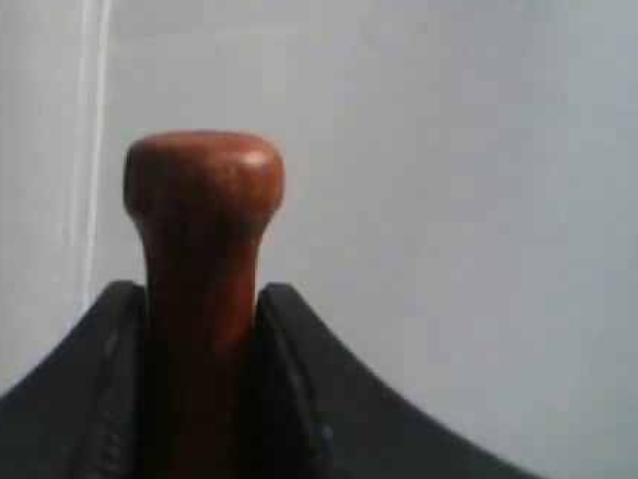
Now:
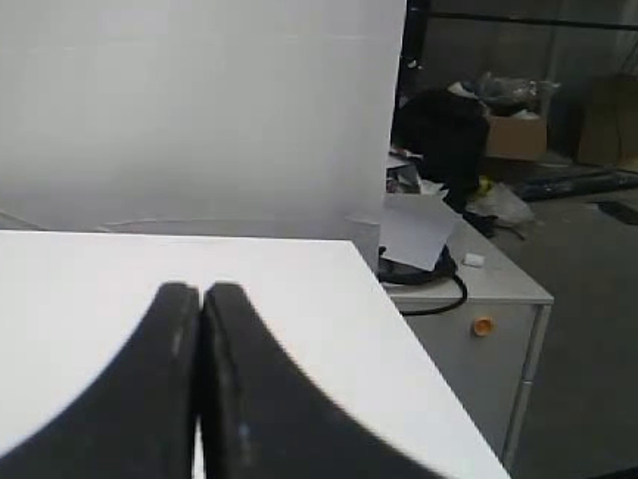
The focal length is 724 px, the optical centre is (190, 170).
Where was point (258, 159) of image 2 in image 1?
out of view
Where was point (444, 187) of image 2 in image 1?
out of view
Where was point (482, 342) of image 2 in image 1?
out of view
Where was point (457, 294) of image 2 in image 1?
out of view
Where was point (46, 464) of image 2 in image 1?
on the gripper
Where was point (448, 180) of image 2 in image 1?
out of view
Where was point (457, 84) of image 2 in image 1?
out of view
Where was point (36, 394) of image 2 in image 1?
out of view
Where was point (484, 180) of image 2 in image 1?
out of view
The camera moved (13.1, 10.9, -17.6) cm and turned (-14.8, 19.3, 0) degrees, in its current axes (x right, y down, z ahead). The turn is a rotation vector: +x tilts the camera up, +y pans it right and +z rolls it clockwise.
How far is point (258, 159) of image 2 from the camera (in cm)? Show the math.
Same point in image 1: out of view, so can't triangulate
Estimated depth ≈ 81.3 cm
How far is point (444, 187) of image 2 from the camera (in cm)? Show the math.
Same point in image 1: out of view, so can't triangulate
Estimated depth ≈ 309.5 cm
